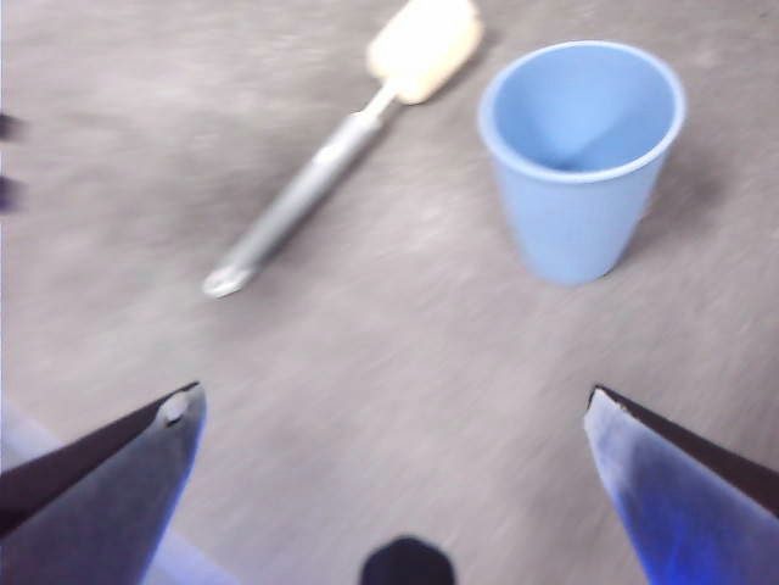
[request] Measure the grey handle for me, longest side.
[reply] 16.7 centimetres.
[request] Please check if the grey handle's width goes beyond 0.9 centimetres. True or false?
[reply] True.
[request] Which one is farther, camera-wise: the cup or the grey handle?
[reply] The grey handle.
